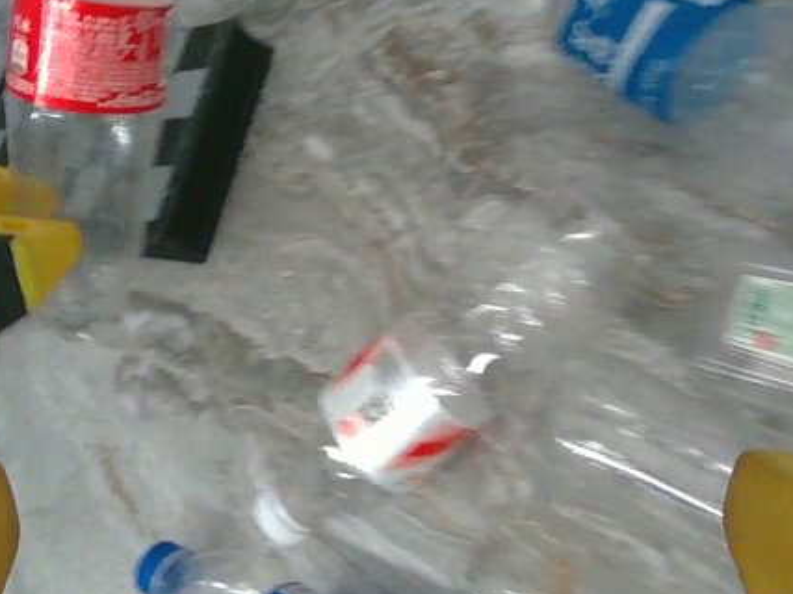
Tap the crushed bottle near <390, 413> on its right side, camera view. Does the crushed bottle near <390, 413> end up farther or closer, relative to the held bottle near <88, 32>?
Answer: closer
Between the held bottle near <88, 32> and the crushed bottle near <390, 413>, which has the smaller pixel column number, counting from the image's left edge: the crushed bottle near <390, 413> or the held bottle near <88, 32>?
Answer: the held bottle
